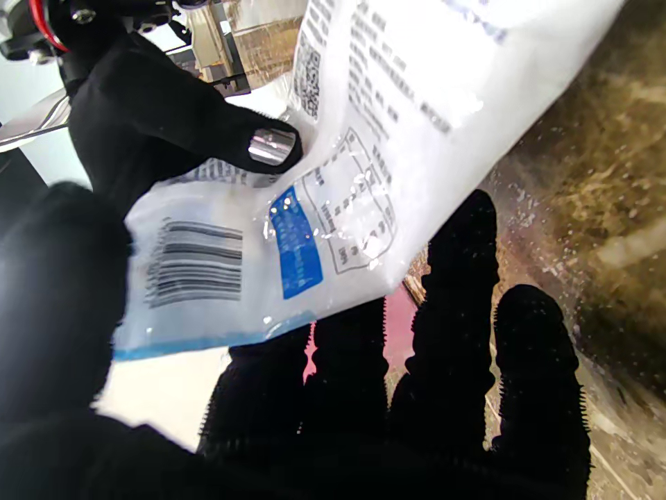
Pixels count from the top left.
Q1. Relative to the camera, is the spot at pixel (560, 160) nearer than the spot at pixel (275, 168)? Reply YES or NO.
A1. YES.

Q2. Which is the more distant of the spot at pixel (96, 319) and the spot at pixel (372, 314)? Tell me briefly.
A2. It would be the spot at pixel (372, 314).

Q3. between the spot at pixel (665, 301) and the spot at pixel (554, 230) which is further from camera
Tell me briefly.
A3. The spot at pixel (554, 230) lies farther out.

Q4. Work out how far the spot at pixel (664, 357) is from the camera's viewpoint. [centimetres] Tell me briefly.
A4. 9 cm, roughly.

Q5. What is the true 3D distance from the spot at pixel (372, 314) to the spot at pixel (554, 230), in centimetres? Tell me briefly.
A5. approx 6 cm

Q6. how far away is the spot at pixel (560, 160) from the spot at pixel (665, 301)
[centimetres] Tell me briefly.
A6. They're about 4 cm apart.

